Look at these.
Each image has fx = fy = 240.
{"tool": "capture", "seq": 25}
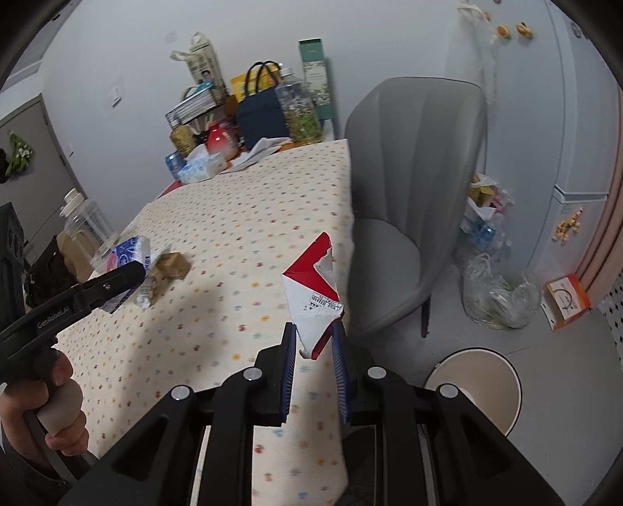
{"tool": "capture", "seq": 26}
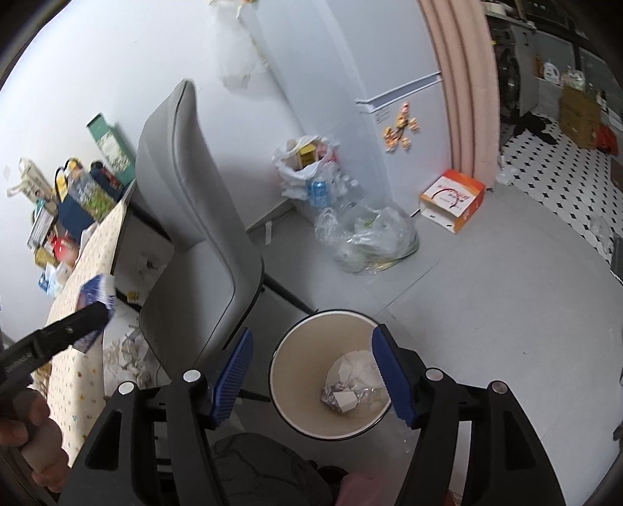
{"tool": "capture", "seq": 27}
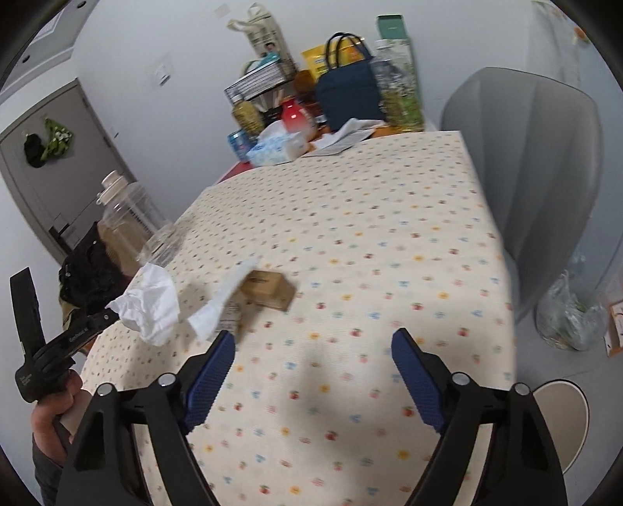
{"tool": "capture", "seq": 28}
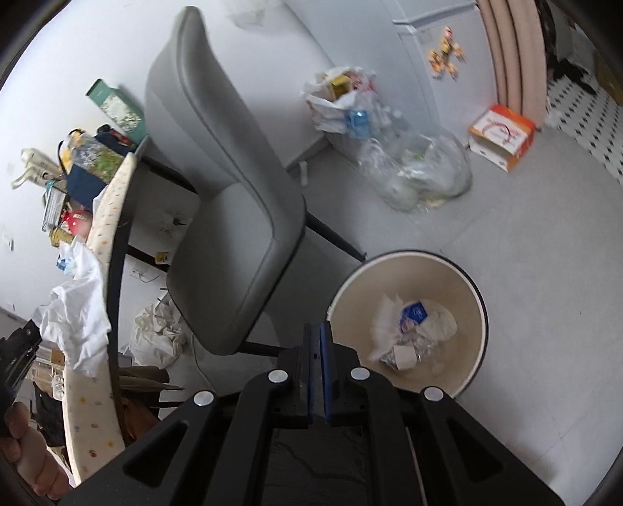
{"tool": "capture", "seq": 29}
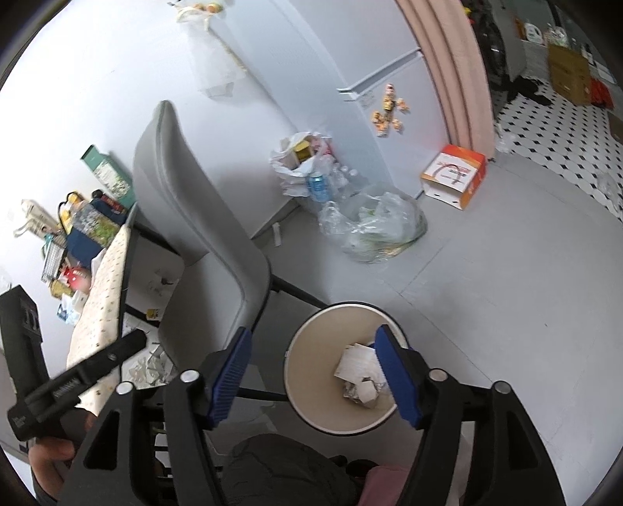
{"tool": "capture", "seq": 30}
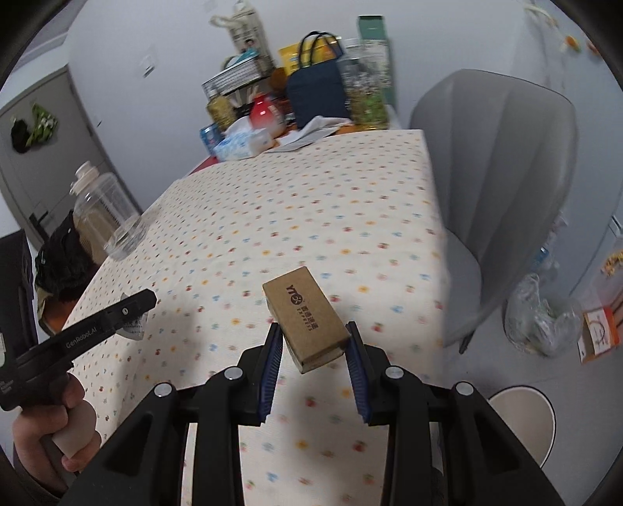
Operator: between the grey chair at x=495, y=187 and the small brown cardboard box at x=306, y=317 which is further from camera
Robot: The more distant is the grey chair.
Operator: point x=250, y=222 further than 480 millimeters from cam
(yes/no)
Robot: No.
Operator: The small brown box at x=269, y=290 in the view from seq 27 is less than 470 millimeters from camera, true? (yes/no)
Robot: Yes.
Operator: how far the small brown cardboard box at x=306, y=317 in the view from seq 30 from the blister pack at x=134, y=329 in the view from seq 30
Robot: Roughly 162 millimeters.
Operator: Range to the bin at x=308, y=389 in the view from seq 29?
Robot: Somewhere near 435 millimeters.
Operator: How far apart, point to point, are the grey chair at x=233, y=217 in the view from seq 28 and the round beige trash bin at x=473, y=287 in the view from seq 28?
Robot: About 526 millimeters, straight-line.
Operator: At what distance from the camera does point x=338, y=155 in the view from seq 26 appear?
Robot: I'd say 992 millimeters.
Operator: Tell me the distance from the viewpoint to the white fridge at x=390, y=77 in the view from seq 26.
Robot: I'd estimate 573 millimeters.
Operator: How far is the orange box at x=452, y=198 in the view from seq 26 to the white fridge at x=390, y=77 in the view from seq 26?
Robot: I'd say 549 millimeters.
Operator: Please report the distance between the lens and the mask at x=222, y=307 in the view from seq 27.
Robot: It's 202 millimeters away.
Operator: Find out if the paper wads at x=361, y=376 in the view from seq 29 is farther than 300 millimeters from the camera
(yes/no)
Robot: Yes.
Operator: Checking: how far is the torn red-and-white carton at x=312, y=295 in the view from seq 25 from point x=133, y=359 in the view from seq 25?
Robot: Best guess: 267 millimeters.
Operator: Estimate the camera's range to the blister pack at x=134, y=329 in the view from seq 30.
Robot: 158 millimeters.
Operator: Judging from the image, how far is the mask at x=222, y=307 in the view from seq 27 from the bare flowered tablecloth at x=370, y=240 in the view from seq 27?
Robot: Around 169 millimeters, point to point.
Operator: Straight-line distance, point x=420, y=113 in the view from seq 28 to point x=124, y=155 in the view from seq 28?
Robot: My estimate is 950 millimeters.
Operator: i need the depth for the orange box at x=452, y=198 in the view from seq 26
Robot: Maybe 860 millimeters.
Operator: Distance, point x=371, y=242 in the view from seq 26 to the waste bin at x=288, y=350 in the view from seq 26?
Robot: About 489 millimeters, straight-line.
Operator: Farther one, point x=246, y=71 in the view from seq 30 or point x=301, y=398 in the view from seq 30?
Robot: That's point x=246, y=71 in the view from seq 30.
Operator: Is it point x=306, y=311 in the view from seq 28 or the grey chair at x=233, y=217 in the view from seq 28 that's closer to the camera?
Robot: Should be the grey chair at x=233, y=217 in the view from seq 28.
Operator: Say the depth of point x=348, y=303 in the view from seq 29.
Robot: That's 419 millimeters.
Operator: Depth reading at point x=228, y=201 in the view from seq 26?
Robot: About 494 millimeters.
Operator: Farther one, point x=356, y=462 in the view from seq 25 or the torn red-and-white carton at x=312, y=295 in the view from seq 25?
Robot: Point x=356, y=462 in the view from seq 25, by depth.
